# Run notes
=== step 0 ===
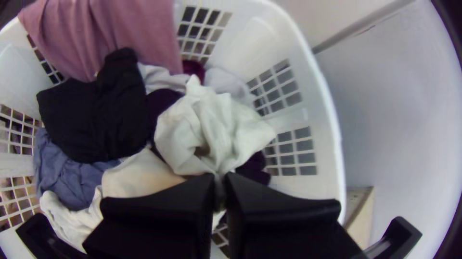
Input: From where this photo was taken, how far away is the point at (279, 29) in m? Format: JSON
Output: {"estimate_m": 0.234}
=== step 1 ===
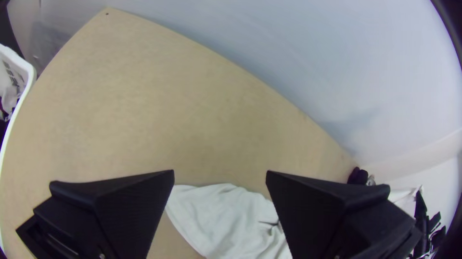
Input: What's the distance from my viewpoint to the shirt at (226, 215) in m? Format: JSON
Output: {"estimate_m": 0.250}
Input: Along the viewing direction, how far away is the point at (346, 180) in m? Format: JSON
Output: {"estimate_m": 0.508}
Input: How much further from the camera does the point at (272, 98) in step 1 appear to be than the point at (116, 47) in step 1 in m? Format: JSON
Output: {"estimate_m": 0.152}
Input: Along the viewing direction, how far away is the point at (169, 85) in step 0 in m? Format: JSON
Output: {"estimate_m": 0.260}
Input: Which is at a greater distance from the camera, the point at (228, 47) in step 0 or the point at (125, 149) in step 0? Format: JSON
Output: {"estimate": "point at (228, 47) in step 0"}
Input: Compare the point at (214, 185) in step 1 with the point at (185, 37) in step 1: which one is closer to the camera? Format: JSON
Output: {"estimate": "point at (214, 185) in step 1"}
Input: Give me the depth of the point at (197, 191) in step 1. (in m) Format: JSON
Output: {"estimate_m": 0.240}
